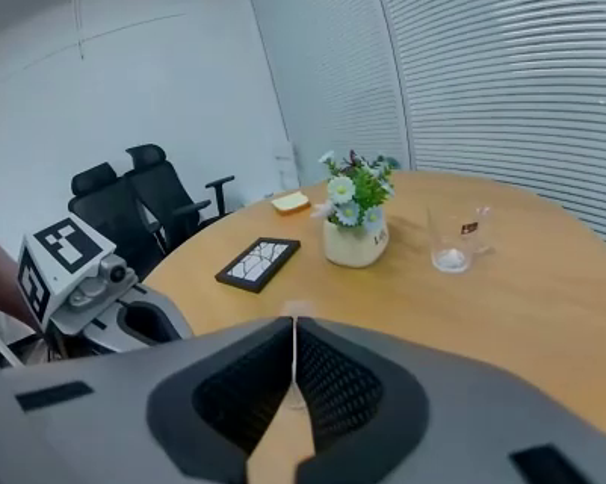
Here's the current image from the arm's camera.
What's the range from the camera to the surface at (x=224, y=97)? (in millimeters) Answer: I'd say 1538 millimeters.
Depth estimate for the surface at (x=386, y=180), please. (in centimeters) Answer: About 34.2 centimeters from the camera.
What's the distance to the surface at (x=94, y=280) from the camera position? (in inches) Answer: Depth: 6.7 inches.
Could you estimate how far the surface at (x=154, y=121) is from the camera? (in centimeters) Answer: That's 139.1 centimeters.
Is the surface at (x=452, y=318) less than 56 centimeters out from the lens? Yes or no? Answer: Yes.
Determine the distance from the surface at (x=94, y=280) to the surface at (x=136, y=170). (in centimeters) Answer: My estimate is 147.8 centimeters.
